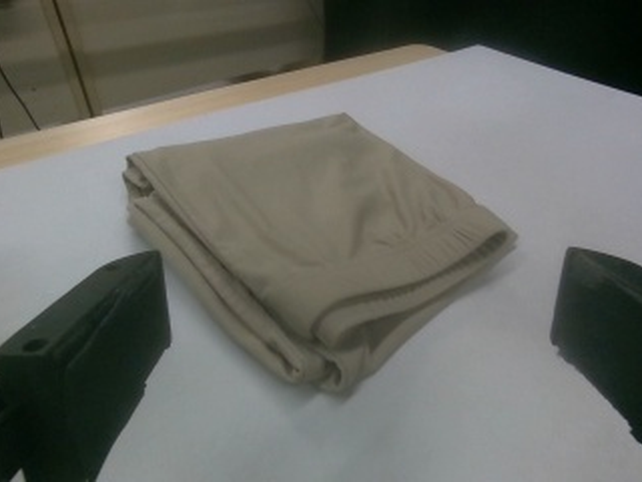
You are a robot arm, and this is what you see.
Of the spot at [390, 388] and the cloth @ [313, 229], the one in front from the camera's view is the spot at [390, 388].
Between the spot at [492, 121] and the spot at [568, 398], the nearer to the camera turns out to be the spot at [568, 398].
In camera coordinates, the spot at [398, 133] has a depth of thirty-eight centimetres.
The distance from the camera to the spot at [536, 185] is thirty-two centimetres.
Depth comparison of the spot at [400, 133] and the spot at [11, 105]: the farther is the spot at [11, 105].
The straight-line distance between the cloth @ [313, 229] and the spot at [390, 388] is nine centimetres.
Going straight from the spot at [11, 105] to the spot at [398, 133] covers one hundred twenty-six centimetres.
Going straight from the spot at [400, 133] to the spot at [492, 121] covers nine centimetres.
